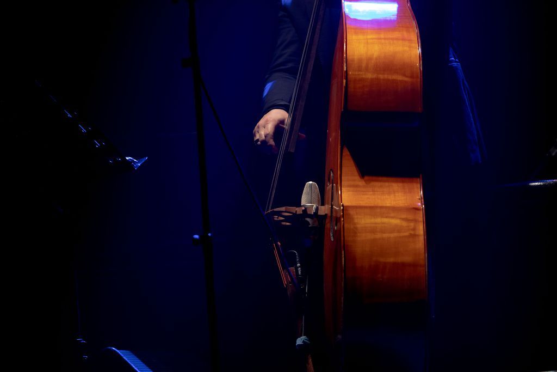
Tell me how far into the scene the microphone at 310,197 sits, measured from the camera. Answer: 1.34 meters
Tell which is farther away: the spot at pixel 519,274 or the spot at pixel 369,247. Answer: the spot at pixel 519,274
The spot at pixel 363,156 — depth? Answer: 1.23 meters
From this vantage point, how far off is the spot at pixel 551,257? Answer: 1.73 meters
